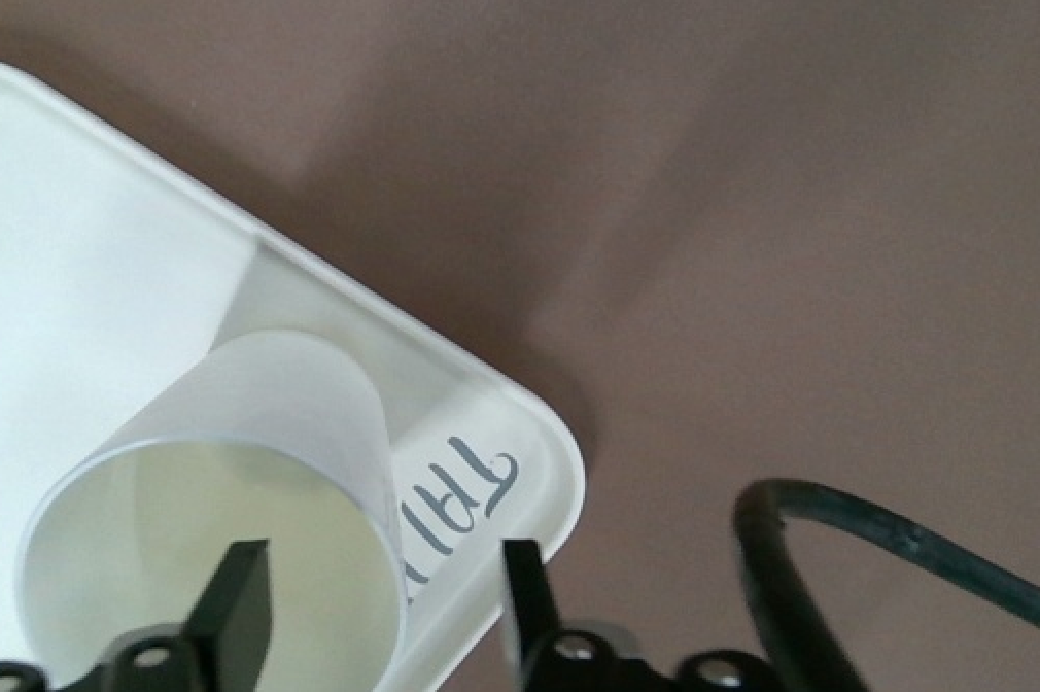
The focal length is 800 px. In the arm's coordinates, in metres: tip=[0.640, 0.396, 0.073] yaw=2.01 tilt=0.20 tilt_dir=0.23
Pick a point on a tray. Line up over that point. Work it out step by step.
Tray: at (3, 274)
Spot straight below the gripper: (383, 571)
Error right in the picture ≈ -0.111 m
Error up in the picture ≈ 0.043 m
Picture right, in the arm's axes = (cos(yaw), sin(yaw)) = (cos(2.01), sin(2.01)) = (-0.425, 0.905)
Picture up, in the arm's axes = (-sin(yaw), cos(yaw)) = (-0.905, -0.425)
Move = error right × picture right + error up × picture up = -0.111 × (-0.425, 0.905) + 0.043 × (-0.905, -0.425) = (0.008, -0.119) m
Target = tip + move = (0.640, 0.396) + (0.008, -0.119) = (0.648, 0.277) m
Distance to move = √(0.008² + (-0.119)²) = 0.119 m
Lined up before the move (within 0.02 m)? 0.119 ≥ 0.02, so no
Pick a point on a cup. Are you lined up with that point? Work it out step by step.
Cup: at (262, 443)
Spot straight below the gripper: (383, 571)
Error right in the picture ≈ -0.019 m
Error up in the picture ≈ 0.037 m
Picture right, in the arm's axes = (cos(yaw), sin(yaw)) = (cos(2.01), sin(2.01)) = (-0.425, 0.905)
Picture up, in the arm's axes = (-sin(yaw), cos(yaw)) = (-0.905, -0.425)
Move = error right × picture right + error up × picture up = -0.019 × (-0.425, 0.905) + 0.037 × (-0.905, -0.425) = (-0.025, -0.033) m
Target = tip + move = (0.640, 0.396) + (-0.025, -0.033) = (0.615, 0.363) m
Distance to move = √((-0.025)² + (-0.033)²) = 0.041 m
Lined up (within 0.02 m)? 0.041 ≥ 0.02, so no
